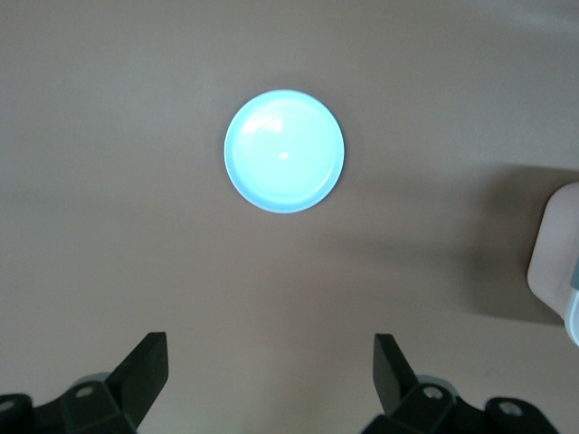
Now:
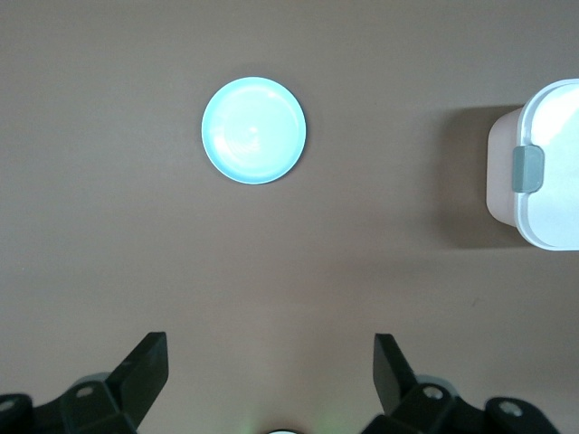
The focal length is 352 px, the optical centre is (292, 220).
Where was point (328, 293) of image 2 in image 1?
[335, 337]
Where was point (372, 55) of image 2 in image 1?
[434, 87]
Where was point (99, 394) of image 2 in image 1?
on the gripper
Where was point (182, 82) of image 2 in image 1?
[210, 82]
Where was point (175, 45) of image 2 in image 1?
[208, 37]
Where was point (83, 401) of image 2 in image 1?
on the gripper
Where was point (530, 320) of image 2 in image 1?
[546, 401]
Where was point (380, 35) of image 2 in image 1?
[449, 65]
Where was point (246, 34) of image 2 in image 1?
[293, 38]
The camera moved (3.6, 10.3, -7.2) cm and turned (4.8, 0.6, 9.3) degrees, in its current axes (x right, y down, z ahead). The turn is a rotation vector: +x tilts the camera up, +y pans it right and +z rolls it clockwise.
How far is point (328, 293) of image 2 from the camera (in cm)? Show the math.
In image 1: (335, 337)
Lens distortion: small
Corrected for the turn = (335, 337) rotated by (-4.8, -0.6, -9.3) degrees = (354, 362)
Shift in y = 362 - 293 = 69 px
Pixels from centre = 362 - 220 = 142 px
Depth = (focal length × move down - pixels from centre × move ahead) / shift = (352 × 10.3 - 142 × (-7.2)) / 69 = (3625.6 - (-1022.4)) / 69 = 4648 / 69 = 67.4 cm
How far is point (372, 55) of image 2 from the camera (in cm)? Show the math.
In image 1: (434, 87)
Lens distortion: small
Corrected for the turn = (434, 87) rotated by (-4.8, -0.6, -9.3) degrees = (405, 100)
Shift in y = 100 - 55 = 45 px
Pixels from centre = 100 - 220 = -120 px
Depth = (focal length × move down - pixels from centre × move ahead) / shift = (352 × 10.3 - (-120) × (-7.2)) / 45 = (3625.6 - 864) / 45 = 2761.6 / 45 = 61.4 cm
